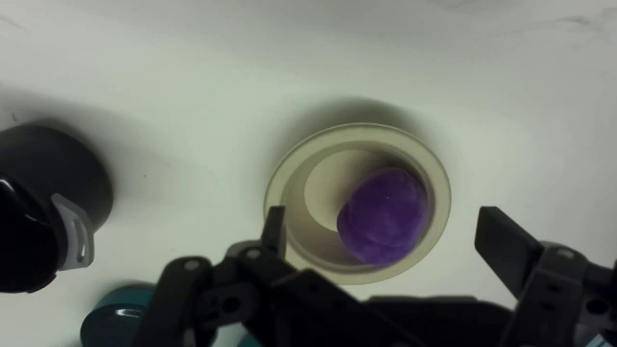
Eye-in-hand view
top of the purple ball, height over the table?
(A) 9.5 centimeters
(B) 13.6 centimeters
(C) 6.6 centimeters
C

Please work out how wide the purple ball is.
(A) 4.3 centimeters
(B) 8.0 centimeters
B

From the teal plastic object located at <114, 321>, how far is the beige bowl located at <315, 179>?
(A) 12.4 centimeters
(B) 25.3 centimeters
B

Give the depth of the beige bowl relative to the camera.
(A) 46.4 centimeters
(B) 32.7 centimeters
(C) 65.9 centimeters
B

